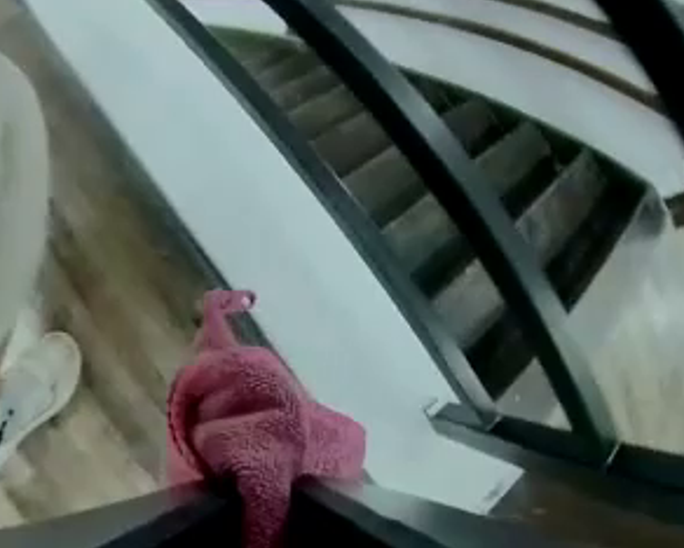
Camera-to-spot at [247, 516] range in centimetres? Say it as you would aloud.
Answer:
eight centimetres
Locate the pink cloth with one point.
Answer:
[251, 443]
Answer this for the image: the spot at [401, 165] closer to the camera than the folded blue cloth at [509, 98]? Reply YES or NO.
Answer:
can't see any folded blue cloth
